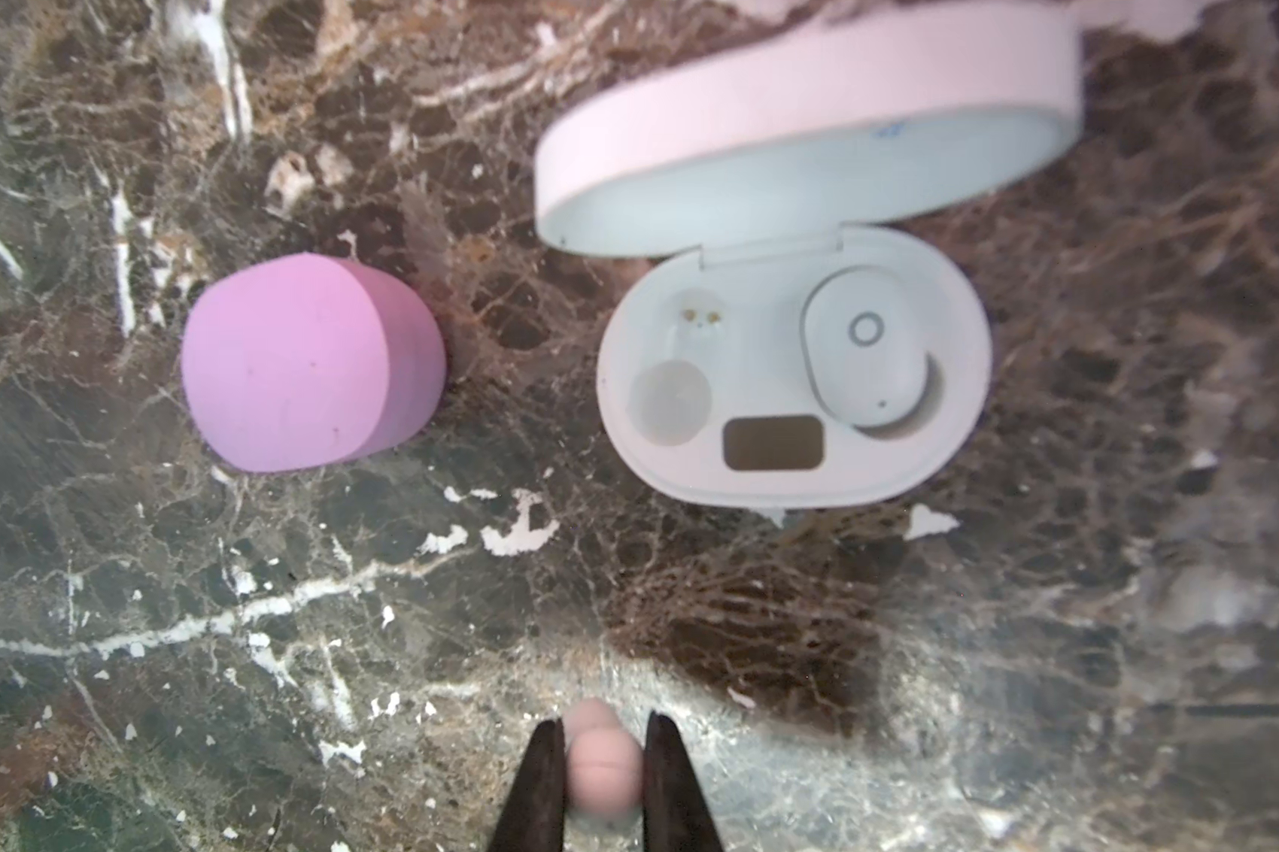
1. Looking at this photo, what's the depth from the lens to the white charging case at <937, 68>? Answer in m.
0.041 m
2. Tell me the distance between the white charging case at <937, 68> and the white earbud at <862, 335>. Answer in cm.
3.3 cm
